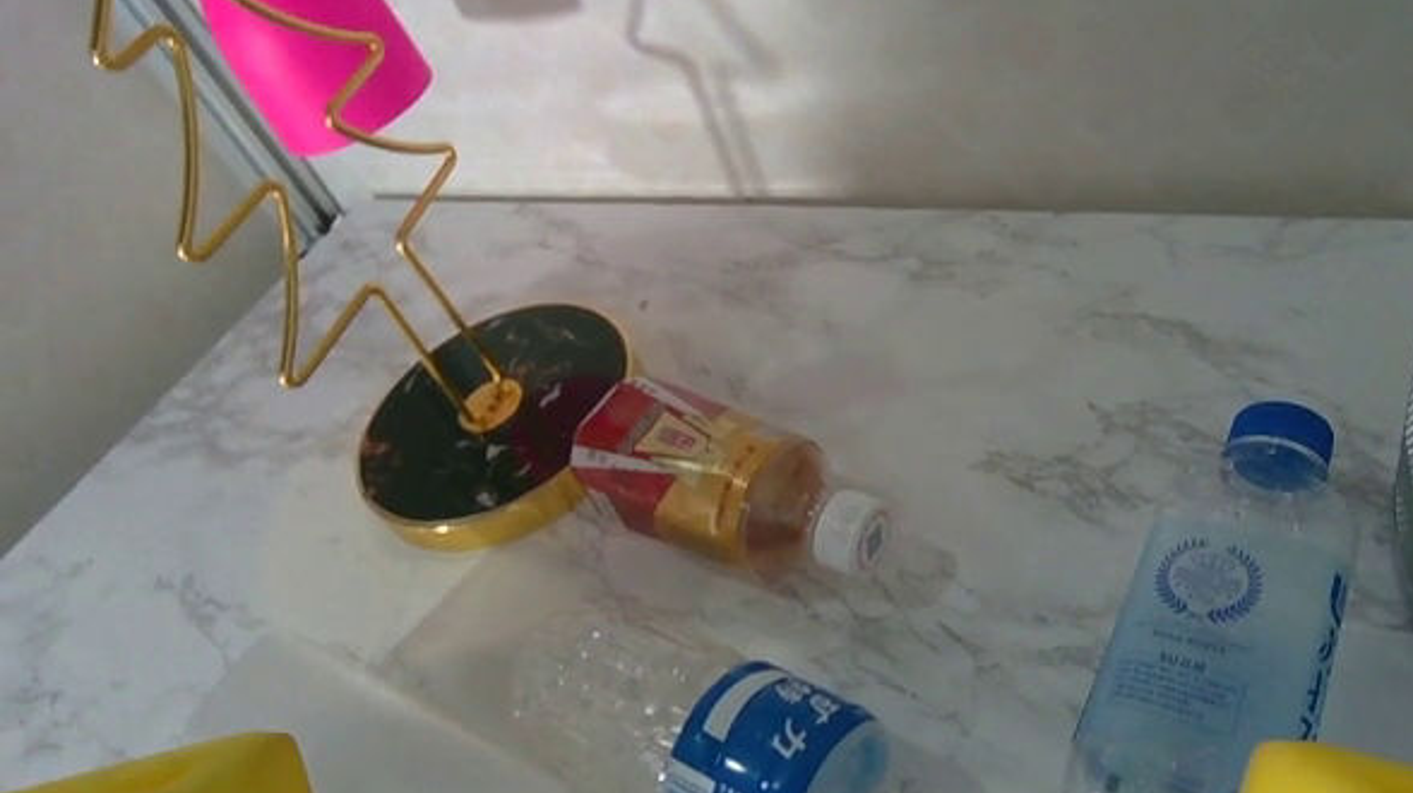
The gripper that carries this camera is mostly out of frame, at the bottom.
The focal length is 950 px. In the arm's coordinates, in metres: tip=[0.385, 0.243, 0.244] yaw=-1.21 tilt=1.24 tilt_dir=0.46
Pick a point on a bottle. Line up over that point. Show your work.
Bottle: pixel (1219, 654)
Where the gripper would land: below the image
Error right in the image ≈ 0.077 m
Error up in the image ≈ 0.100 m
Image right, in the arm's axes = (cos(yaw), sin(yaw)) = (cos(-1.21), sin(-1.21)) = (0.353, -0.936)
Image up, in the arm's axes = (-sin(yaw), cos(yaw)) = (0.936, 0.353)
Move = error right × image right + error up × image up = 0.077 × (0.353, -0.936) + 0.100 × (0.936, 0.353) = (0.121, -0.037) m
New position = tip + move = (0.385, 0.243) + (0.121, -0.037) = (0.506, 0.206) m
Distance to move = √(0.121² + (-0.037)²) = 0.127 m
Already lined up (within 0.02 m)? 0.127 ≥ 0.02, so no
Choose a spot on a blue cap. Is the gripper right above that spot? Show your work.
Blue cap: pixel (1284, 421)
Where the gripper would land: below the image
Error right in the image ≈ 0.126 m
Error up in the image ≈ 0.186 m
Image right, in the arm's axes = (cos(yaw), sin(yaw)) = (cos(-1.21), sin(-1.21)) = (0.353, -0.936)
Image up, in the arm's axes = (-sin(yaw), cos(yaw)) = (0.936, 0.353)
Move = error right × image right + error up × image up = 0.126 × (0.353, -0.936) + 0.186 × (0.936, 0.353) = (0.219, -0.052) m
New position = tip + move = (0.385, 0.243) + (0.219, -0.052) = (0.604, 0.191) m
Distance to move = √(0.219² + (-0.052)²) = 0.225 m
Lined up (within 0.02 m)? 0.225 ≥ 0.02, so no
